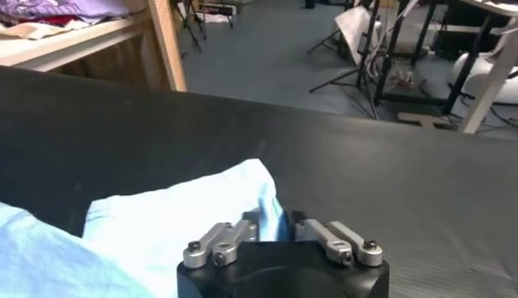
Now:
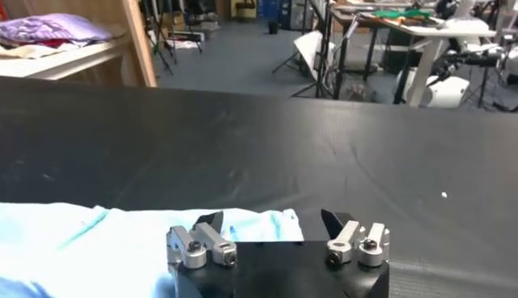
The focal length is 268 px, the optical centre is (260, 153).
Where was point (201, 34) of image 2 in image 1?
[233, 7]
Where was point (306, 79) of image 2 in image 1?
[345, 62]
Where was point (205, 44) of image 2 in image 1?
[237, 19]
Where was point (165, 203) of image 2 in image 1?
out of view
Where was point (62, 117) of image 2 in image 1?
[32, 139]
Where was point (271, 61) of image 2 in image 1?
[307, 39]
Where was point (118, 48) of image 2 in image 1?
[137, 26]
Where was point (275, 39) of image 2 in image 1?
[312, 14]
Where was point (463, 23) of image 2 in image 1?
out of view
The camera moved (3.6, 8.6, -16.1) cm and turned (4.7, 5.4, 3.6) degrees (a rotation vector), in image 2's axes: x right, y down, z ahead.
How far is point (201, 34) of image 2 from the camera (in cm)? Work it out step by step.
Same point in image 1: (233, 7)
Lens distortion: small
Without the rotation = (233, 7) rotated by (-4.7, -5.4, -3.6) degrees = (200, 35)
Disparity in x = 200 - 201 = -1 px, too small to triangulate
Depth ≈ 445.8 cm
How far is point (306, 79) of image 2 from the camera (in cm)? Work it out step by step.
Same point in image 1: (345, 62)
Lens distortion: small
Without the rotation = (345, 62) rotated by (-4.7, -5.4, -3.6) degrees = (311, 84)
Disparity in x = 311 - 306 = 5 px, too small to triangulate
Depth ≈ 303.9 cm
